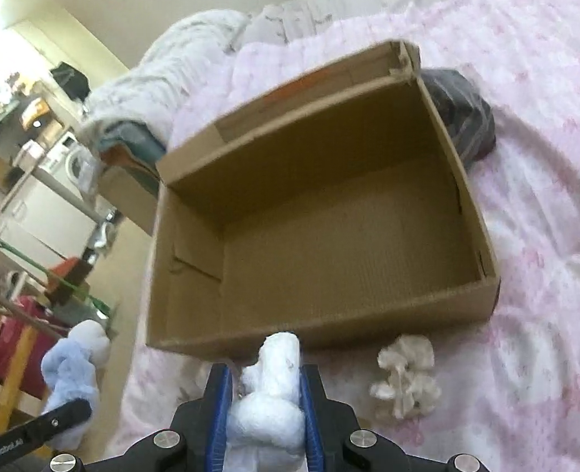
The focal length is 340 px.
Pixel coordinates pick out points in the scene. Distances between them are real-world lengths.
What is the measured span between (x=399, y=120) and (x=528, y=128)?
0.163m

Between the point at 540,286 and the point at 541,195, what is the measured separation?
0.098 meters

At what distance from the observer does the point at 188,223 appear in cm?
37.4

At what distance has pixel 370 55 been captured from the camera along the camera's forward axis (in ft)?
1.307

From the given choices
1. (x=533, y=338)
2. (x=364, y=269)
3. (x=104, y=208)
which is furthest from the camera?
(x=104, y=208)

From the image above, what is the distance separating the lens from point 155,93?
696mm

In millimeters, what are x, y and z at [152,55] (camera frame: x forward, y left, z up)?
(1115, 505, 719)

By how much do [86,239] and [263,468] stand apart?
296.9 cm

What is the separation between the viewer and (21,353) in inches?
47.56

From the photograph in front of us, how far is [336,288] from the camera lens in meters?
0.315

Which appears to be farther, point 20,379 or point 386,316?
point 20,379

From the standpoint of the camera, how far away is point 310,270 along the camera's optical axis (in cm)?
34.1

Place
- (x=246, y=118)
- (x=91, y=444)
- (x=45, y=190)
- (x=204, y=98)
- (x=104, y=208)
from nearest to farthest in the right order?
(x=246, y=118), (x=204, y=98), (x=91, y=444), (x=45, y=190), (x=104, y=208)

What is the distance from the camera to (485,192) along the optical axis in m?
0.305

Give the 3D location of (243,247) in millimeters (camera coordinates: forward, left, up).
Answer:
(404, 56, -14)

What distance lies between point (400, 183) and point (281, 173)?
0.123 m

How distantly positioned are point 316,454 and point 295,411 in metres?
0.022

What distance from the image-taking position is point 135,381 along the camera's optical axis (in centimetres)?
39.5

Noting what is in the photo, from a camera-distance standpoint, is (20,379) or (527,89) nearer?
(527,89)

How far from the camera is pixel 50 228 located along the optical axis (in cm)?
224.1

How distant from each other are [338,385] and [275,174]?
0.218 metres

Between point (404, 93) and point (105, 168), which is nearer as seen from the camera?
point (404, 93)

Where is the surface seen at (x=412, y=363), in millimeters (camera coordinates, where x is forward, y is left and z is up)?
(201, -81, -80)
